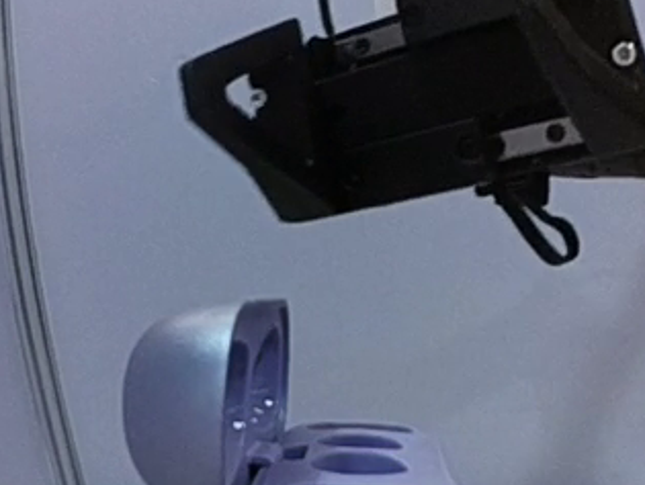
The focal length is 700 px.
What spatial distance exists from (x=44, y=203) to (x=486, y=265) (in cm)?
55.7

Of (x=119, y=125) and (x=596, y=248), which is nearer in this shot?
(x=596, y=248)

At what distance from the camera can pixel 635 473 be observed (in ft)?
2.511

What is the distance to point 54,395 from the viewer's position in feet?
2.913

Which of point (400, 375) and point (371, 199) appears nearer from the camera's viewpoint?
point (371, 199)

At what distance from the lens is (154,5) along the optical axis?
0.791 metres

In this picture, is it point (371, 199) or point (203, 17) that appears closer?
point (371, 199)

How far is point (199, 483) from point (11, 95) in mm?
885

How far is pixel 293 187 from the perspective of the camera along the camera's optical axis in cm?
20.5

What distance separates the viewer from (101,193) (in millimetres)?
839

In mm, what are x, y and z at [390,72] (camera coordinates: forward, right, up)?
(226, 22, 56)

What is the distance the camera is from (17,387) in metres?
0.840

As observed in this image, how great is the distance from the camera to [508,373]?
2.551 ft

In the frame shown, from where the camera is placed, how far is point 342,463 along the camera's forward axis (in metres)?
0.089

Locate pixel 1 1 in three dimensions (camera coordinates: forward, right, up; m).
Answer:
(0.815, -0.422, 0.319)

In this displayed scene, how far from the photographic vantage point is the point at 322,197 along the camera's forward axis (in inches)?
8.63

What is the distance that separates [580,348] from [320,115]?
628 mm

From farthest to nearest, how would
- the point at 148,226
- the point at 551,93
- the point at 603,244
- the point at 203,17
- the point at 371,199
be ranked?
1. the point at 148,226
2. the point at 203,17
3. the point at 603,244
4. the point at 371,199
5. the point at 551,93

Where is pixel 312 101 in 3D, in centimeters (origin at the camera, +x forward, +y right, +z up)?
(22.4, -0.3, 4.6)

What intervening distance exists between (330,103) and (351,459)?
6.50 inches

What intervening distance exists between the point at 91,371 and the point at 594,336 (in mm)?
636

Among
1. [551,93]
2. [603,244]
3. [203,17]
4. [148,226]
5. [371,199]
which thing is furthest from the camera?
[148,226]

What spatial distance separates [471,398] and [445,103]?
2.056ft
